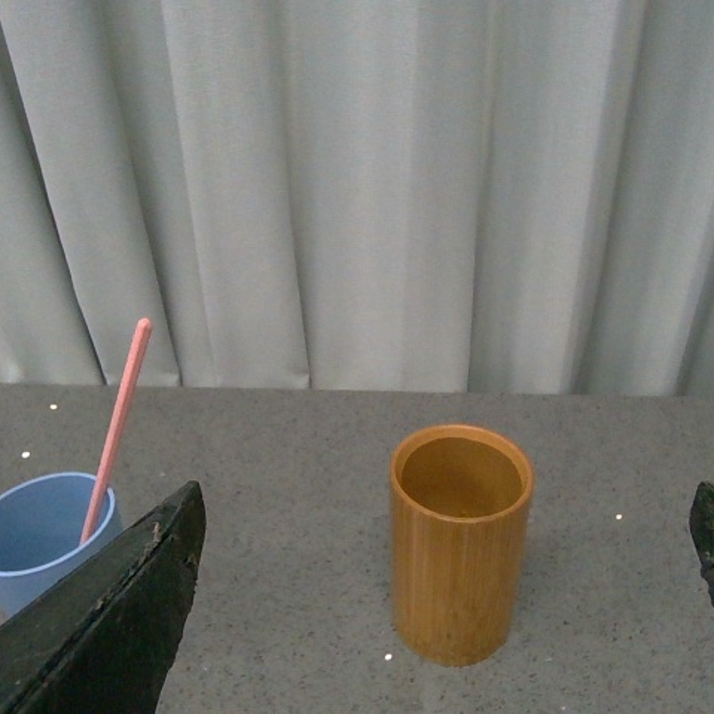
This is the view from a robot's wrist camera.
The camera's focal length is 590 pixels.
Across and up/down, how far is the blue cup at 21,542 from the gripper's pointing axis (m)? left 0.226 metres, down 0.197 metres
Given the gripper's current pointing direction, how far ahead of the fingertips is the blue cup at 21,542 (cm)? 17.3 centimetres
